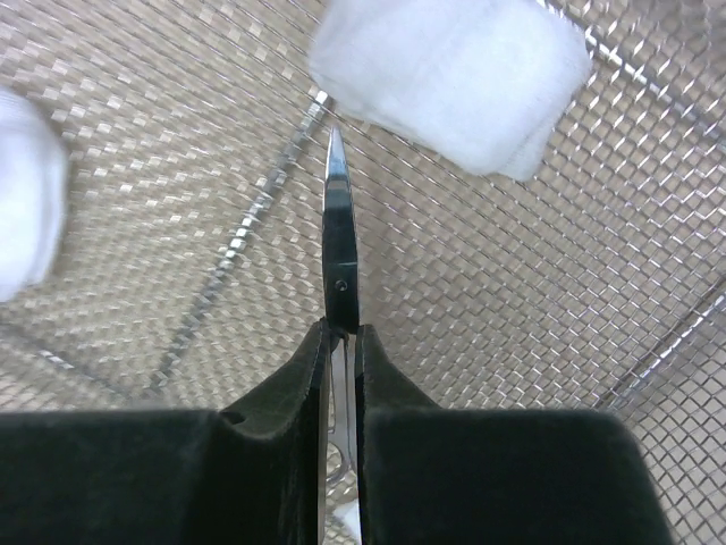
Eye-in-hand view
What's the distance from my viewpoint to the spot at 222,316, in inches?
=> It's 6.8 in away.
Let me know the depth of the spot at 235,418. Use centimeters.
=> Its depth is about 7.2 cm.
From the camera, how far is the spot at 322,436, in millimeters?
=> Roughly 109 mm.
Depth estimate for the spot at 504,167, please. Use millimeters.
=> Approximately 141 mm.
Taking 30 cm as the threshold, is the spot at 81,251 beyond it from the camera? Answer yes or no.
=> no
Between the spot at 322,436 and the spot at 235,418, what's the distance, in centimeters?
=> Just about 4.1 cm.
